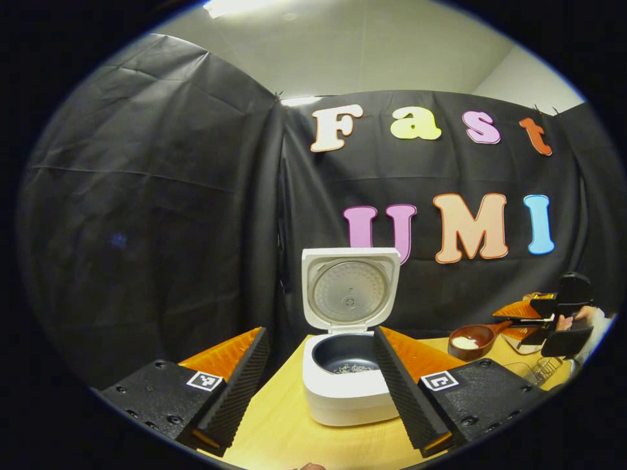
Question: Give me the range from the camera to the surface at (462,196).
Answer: roughly 64.9 cm

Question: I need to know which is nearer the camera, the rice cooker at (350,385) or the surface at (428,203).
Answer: the rice cooker at (350,385)

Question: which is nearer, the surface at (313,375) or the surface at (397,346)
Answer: the surface at (397,346)

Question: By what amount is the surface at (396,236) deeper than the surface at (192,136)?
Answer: roughly 32.1 cm

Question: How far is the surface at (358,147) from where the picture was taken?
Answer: roughly 86.1 cm

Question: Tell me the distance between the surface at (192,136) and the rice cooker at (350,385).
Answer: roughly 75.0 cm

